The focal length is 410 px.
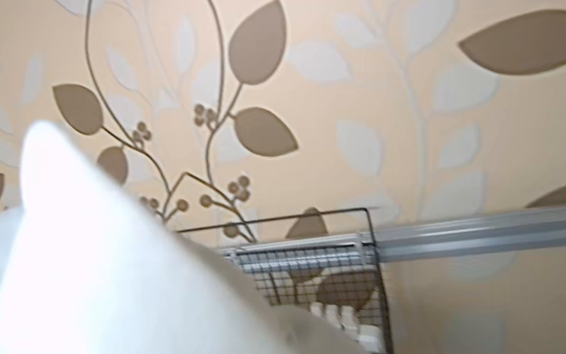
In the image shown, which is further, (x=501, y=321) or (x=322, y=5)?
(x=501, y=321)

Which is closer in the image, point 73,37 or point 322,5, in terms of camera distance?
point 322,5

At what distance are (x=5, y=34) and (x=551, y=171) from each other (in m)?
0.767

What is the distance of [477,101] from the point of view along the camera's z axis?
0.503 m

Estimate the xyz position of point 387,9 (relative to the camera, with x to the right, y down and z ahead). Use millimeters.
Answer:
(112, -179, 490)

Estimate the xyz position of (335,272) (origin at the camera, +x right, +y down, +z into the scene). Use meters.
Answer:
(0.063, 0.117, 0.578)

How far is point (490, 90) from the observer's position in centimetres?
49.8

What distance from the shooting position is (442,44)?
493 mm

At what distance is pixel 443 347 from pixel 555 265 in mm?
155

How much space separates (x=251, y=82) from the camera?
0.538 m

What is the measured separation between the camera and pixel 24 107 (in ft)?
2.011

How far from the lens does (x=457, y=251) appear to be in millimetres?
539

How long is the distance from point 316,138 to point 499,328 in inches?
11.81

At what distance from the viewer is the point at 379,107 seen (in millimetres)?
521

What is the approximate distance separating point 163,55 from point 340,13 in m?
0.239

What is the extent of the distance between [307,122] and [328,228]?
13.6 cm

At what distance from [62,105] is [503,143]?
0.601 meters

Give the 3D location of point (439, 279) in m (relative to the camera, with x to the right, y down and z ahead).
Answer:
(0.181, 0.115, 0.561)

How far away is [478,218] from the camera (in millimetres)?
529

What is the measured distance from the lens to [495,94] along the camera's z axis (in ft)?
1.636

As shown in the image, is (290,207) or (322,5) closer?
(322,5)
